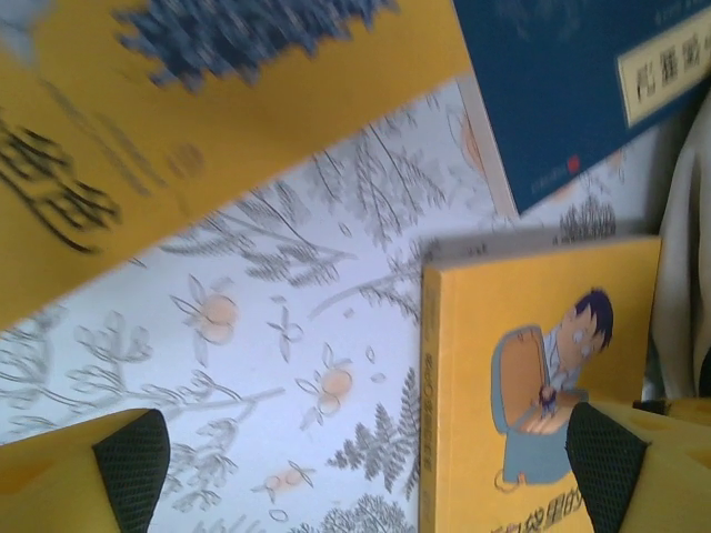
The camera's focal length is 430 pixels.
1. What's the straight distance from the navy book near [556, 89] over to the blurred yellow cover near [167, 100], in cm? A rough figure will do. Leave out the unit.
15
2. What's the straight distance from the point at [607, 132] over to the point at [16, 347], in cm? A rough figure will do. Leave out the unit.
25
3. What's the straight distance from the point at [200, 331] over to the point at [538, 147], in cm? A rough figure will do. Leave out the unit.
16
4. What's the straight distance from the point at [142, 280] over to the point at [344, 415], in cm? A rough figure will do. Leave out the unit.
10
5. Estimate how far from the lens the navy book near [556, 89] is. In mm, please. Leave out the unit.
184
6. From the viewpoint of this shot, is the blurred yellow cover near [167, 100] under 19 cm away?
yes
